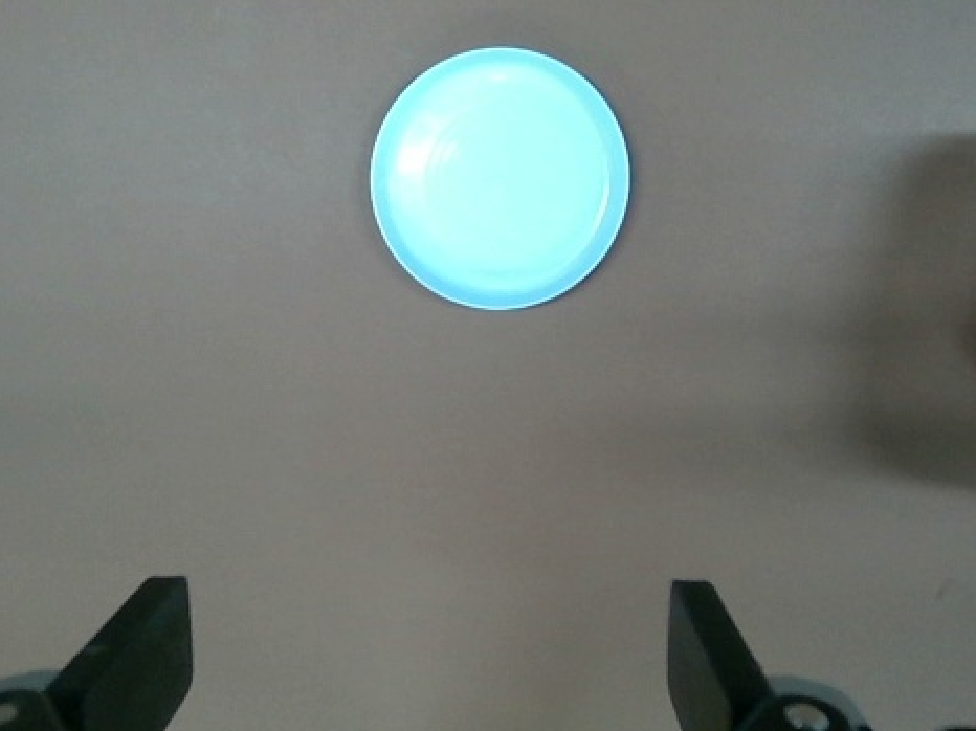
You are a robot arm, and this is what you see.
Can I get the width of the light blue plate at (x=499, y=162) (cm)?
The real width of the light blue plate at (x=499, y=162) is roughly 18 cm.

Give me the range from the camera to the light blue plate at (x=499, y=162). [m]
Measured from the camera, the light blue plate at (x=499, y=162) is 0.59 m away.

